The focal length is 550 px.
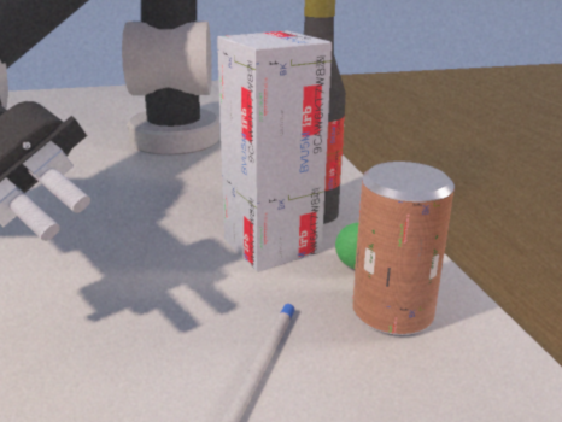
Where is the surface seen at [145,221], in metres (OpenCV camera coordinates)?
(-0.147, 0.011, 0.594)

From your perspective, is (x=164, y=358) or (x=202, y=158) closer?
(x=164, y=358)

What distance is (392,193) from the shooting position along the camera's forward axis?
37.9 centimetres

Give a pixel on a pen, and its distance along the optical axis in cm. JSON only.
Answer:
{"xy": [255, 374], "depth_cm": 37.8}

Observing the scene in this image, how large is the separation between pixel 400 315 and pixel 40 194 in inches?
17.91

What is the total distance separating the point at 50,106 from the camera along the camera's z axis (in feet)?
3.237

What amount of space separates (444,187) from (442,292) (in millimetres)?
134

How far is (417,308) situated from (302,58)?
0.216 m

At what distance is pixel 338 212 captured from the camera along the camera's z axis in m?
0.608

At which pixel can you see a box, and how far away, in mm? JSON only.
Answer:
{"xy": [274, 144], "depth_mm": 459}

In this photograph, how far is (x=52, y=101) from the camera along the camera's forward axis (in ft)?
3.333

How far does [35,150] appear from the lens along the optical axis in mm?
366

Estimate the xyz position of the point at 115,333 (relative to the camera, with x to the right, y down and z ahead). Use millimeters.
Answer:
(-129, 95, 428)

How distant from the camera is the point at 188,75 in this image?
0.737m

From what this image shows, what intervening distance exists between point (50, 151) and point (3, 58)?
184mm

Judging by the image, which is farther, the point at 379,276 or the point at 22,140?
the point at 379,276

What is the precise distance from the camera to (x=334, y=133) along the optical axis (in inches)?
21.65

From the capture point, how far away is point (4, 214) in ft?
1.160

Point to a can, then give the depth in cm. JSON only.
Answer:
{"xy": [400, 246], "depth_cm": 39.1}

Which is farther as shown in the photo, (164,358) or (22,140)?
(164,358)
